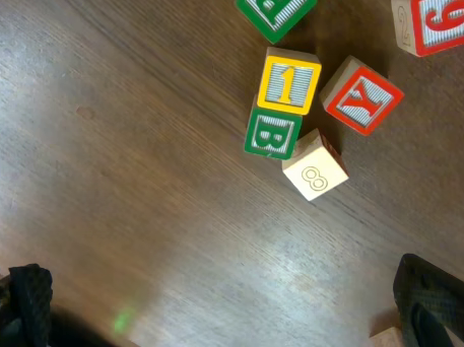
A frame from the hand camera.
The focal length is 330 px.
In the gripper's own frame, what is the left/right and up/down move toward the yellow cube at column 291, row 67? In mm, please. No need to be exact. Answer in a sentence.
That's 44 millimetres right and 41 millimetres up.

Should the end effector go left or right so it's aligned with the pale yellow-edged cube at column 315, row 167? Answer in a sentence.
Pretty sure it's right.

What movement along the gripper's own three axes takes its tips to the green cube at column 274, row 125? In mm, please. No need to be exact. Tell me briefly.
Looks like 38 millimetres right, 7 millimetres up and 117 millimetres forward.

By how much should the gripper move forward to bring its tips level with the yellow cube at column 291, row 67? In mm, please. No need to be exact. Tell me briefly.
115 millimetres or so.

